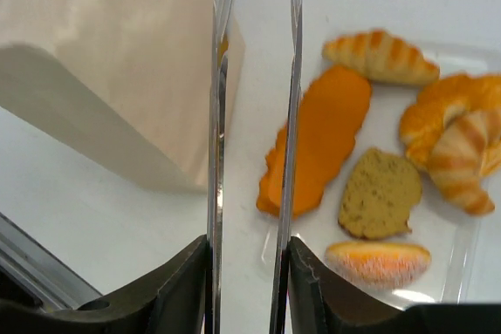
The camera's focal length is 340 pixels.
Question: In top-left-origin pixel coordinates, is the y of the orange pastry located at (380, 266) minus the y of the golden croissant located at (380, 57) positive or negative?
Answer: positive

Question: Pulling a blind down over this picture from the top, which disappears first: the golden croissant or the orange pastry?
Answer: the golden croissant

